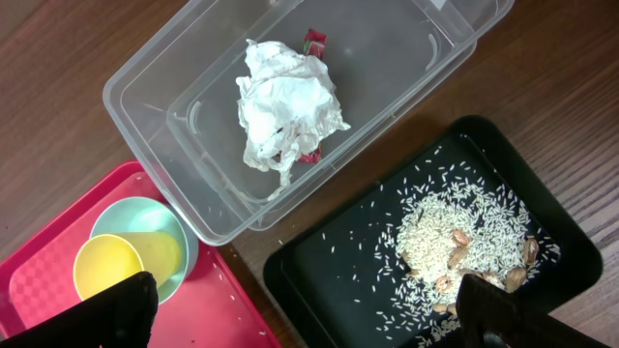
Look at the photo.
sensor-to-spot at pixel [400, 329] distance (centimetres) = 33
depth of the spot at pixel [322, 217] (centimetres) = 35
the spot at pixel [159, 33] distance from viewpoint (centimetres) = 28
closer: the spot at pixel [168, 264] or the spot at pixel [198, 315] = spot at pixel [168, 264]
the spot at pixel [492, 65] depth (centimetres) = 33
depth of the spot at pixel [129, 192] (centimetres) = 39
